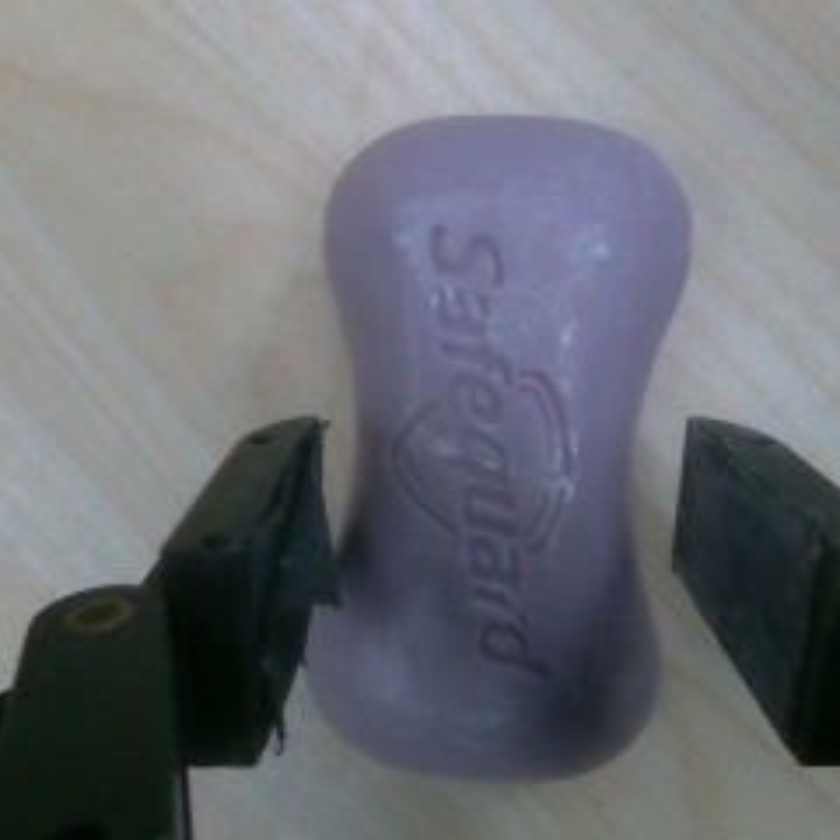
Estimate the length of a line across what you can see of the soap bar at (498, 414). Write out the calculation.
Real size ≈ 8.8 cm
Endpoints: (481, 779), (513, 115)
Size in the image = √((513 - 481)² + (779 - 115)²) = 665 px
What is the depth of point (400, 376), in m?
0.086
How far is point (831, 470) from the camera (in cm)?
13.0
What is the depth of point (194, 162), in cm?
13.2
